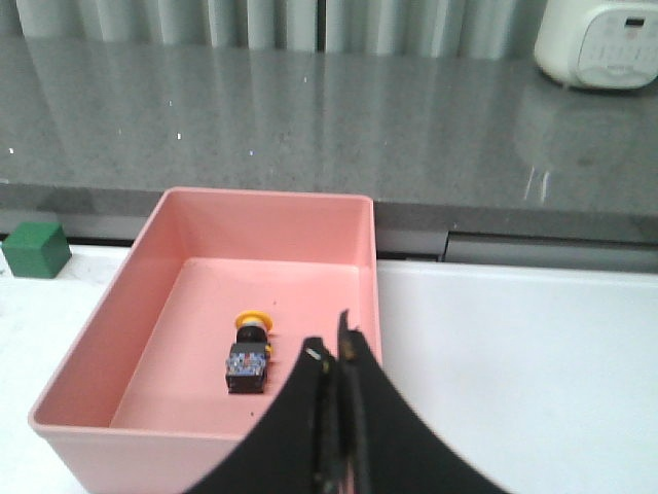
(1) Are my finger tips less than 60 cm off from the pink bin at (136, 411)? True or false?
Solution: True
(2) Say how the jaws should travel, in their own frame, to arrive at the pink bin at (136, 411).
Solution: 17.5 cm to the left, 23.7 cm down, 27.4 cm forward
